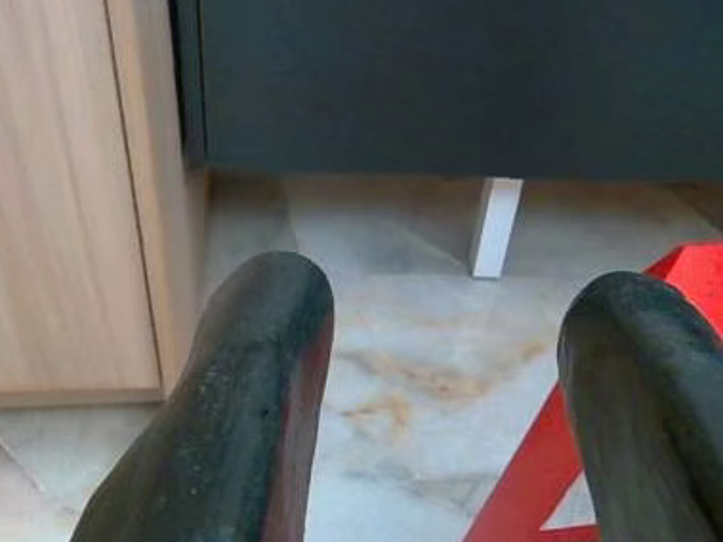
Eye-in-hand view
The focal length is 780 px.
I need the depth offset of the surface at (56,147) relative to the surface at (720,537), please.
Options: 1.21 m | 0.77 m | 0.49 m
0.49 m
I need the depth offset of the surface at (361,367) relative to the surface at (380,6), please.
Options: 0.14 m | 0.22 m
0.22 m
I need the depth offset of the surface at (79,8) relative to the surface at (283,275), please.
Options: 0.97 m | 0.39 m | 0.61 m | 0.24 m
0.39 m
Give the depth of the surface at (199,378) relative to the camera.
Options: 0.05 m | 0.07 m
0.07 m
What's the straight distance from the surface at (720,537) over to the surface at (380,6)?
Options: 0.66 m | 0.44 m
0.66 m
